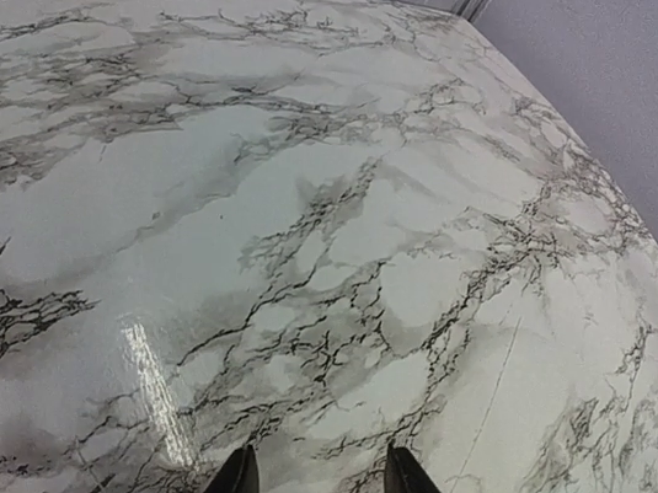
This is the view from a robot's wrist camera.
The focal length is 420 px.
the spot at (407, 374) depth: 0.196 m
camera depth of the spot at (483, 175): 0.315 m
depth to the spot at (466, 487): 0.171 m
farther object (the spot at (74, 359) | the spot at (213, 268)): the spot at (213, 268)
